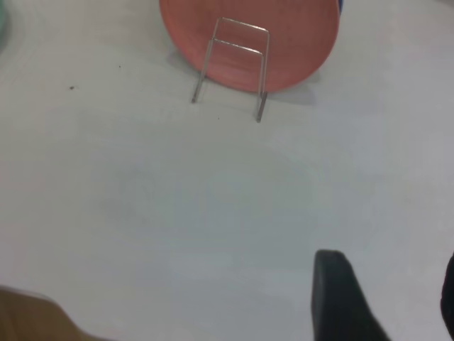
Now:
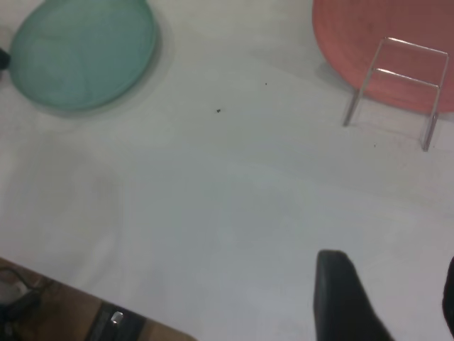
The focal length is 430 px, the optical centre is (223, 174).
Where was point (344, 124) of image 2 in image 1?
[191, 101]
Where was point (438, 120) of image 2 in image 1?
[267, 99]
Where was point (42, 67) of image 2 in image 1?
out of view
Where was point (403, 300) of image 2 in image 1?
[245, 238]
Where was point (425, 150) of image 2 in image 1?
[258, 121]
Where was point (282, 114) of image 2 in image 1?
[136, 92]
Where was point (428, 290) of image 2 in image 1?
[265, 228]
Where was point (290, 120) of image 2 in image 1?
[144, 97]
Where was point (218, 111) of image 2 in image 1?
[73, 88]
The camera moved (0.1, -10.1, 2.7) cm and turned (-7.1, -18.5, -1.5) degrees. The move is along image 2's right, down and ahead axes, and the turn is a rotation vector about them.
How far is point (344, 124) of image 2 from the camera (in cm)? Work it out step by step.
Same point in image 1: (191, 101)
Lens distortion: small
Corrected for the turn = (191, 101) rotated by (7.1, 18.5, 1.5) degrees = (336, 42)
Shift in y = 42 - 124 = -82 px
Pixels from centre = 42 - 174 = -132 px
Depth = (focal length · move down - pixels from centre · move ahead) / shift = (430 · (-10.1) - (-132) · 2.7) / (-82) = (-4343 - (-356.4)) / (-82) = -3986.6 / (-82) = 48.6 cm
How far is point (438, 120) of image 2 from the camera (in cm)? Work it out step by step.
Same point in image 1: (267, 99)
Lens distortion: small
Corrected for the turn = (267, 99) rotated by (7.1, 18.5, 1.5) degrees = (425, 35)
Shift in y = 35 - 120 = -85 px
Pixels from centre = 35 - 174 = -139 px
Depth = (focal length · move down - pixels from centre · move ahead) / shift = (430 · (-10.1) - (-139) · 2.7) / (-85) = (-4343 - (-375.3)) / (-85) = -3967.7 / (-85) = 46.7 cm
